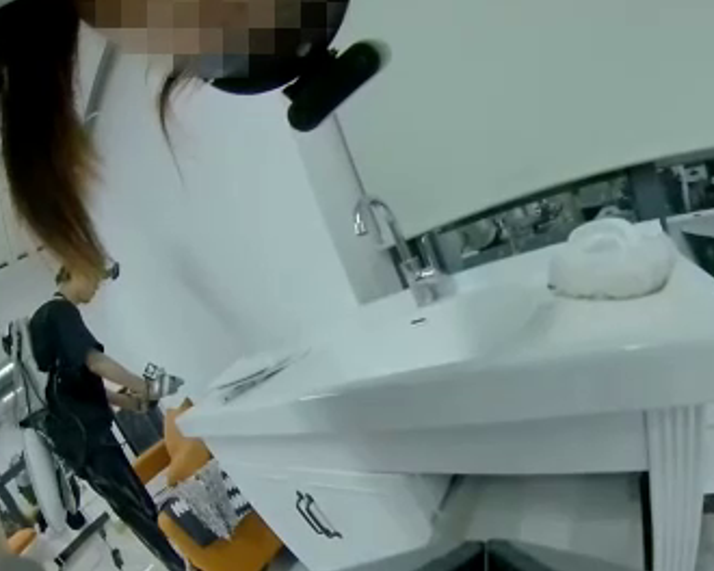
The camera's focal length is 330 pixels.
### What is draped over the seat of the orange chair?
A black, white and grey patterned cloth is on the orange chair.

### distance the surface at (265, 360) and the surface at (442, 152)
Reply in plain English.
Measured in 3D, the distance from the surface at (265, 360) to the surface at (442, 152) is 703 millimeters.

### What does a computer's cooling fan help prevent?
Overheating

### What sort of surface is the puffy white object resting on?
A glossy white countertop

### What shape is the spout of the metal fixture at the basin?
Curved, like an upside-down U

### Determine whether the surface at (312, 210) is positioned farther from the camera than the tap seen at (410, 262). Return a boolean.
true

